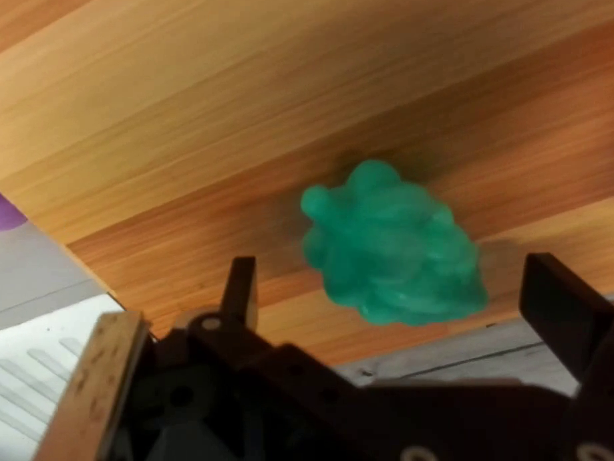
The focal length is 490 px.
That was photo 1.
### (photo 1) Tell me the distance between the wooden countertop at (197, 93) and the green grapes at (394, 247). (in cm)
6.8 cm

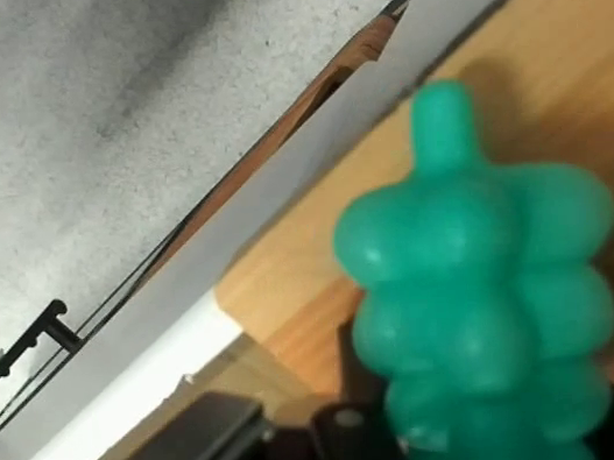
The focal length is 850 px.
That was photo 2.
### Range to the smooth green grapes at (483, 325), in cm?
12.5 cm

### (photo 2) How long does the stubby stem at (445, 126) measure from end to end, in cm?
1.4 cm

